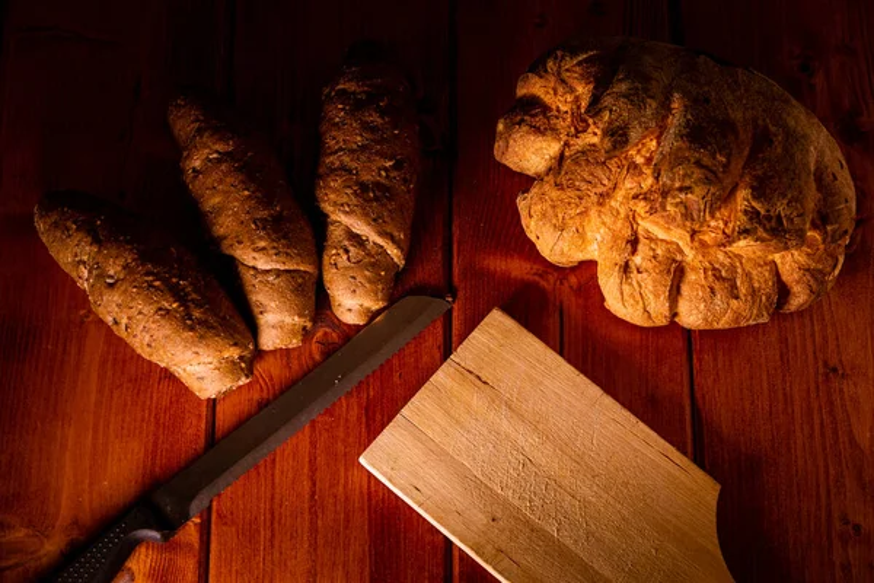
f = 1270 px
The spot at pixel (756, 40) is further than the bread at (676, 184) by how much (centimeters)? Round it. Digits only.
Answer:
18
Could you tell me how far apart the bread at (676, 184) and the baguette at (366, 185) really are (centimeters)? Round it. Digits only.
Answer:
20
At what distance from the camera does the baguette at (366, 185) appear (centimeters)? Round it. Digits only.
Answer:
85
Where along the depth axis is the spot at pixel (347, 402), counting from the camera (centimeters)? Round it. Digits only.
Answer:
89
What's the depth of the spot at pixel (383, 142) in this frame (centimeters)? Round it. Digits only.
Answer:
85
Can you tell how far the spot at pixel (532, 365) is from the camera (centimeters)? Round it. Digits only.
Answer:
88
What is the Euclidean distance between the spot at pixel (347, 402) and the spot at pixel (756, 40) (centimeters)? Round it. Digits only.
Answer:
41
